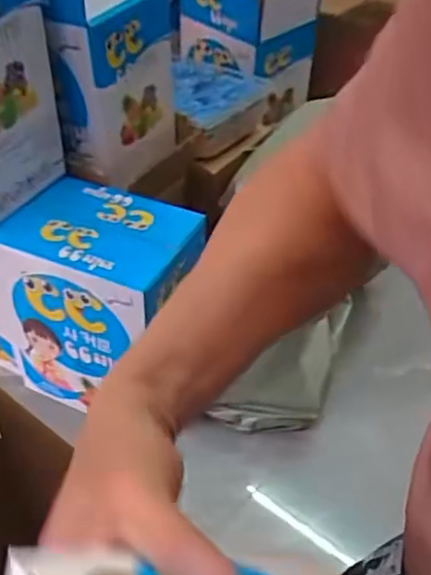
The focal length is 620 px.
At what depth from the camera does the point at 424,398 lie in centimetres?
131.8

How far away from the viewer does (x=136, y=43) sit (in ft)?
3.695

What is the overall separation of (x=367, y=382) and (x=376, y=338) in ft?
0.300

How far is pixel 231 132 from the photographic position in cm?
141.6

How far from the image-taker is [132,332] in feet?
3.249

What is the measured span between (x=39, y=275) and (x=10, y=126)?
0.765 feet

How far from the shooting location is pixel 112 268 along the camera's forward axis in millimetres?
956

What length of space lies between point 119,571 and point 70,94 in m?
0.989

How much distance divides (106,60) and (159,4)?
147 millimetres

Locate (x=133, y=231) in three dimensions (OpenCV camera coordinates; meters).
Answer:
(-0.135, -0.087, 1.027)

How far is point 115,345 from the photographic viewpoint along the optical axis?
1.029 meters

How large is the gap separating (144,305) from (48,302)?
202 mm

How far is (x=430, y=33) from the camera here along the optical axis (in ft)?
0.810

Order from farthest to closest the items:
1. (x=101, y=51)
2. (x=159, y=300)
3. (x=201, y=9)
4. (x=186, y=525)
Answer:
(x=201, y=9) > (x=101, y=51) > (x=159, y=300) > (x=186, y=525)

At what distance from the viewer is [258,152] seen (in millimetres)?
1352

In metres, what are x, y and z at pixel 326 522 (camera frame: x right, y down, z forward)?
(0.224, 0.471, 1.209)

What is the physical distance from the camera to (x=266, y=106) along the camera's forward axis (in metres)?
1.860

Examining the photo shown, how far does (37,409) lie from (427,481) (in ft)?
3.474

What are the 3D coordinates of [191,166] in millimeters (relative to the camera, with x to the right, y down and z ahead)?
(-51, -234, 1284)

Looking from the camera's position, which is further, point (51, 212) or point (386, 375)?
point (386, 375)

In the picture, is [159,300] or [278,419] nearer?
[159,300]

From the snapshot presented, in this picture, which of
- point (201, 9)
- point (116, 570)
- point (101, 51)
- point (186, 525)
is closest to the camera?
point (116, 570)
